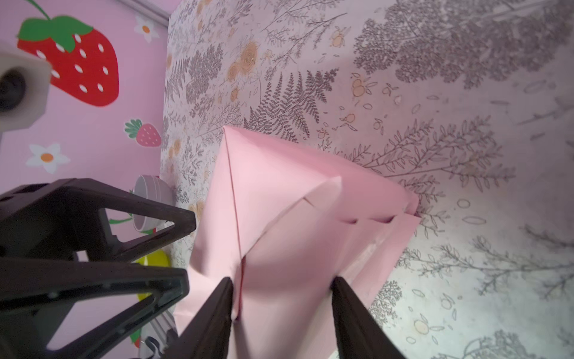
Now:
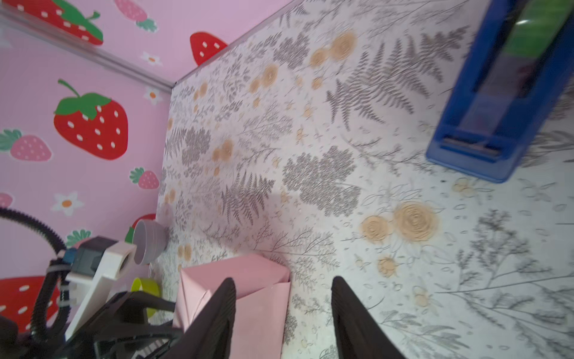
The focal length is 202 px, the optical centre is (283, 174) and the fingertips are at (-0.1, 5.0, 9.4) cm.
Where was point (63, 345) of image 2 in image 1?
out of view
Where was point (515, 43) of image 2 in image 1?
out of view
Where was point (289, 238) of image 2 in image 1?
[376, 152]
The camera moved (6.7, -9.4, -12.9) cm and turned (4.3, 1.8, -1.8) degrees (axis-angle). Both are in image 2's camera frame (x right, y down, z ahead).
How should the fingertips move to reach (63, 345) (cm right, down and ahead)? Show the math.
Match in image 1: out of view, so can't triangulate
Depth ≈ 19.5 cm
Right of the camera ≈ -21.4 cm
Down from the camera ≈ 15.6 cm
Offset = (right, down, depth) - fingertips = (-21.4, 15.6, 19.5) - (-0.1, 5.0, 9.4) = (-21.3, 10.6, 10.1) cm
Would the fingertips close on that exact spot? no
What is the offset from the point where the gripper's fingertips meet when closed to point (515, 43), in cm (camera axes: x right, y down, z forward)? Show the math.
Match in image 1: out of view, so can't triangulate
Depth ≈ 13.2 cm
Right of the camera ≈ 15.3 cm
Down from the camera ≈ -8.0 cm
Offset = (right, down, depth) - fingertips = (15.3, -8.0, 13.2) - (-0.1, 5.0, 9.4) = (15.4, -13.0, 3.8) cm
Would the fingertips close on that exact spot? no
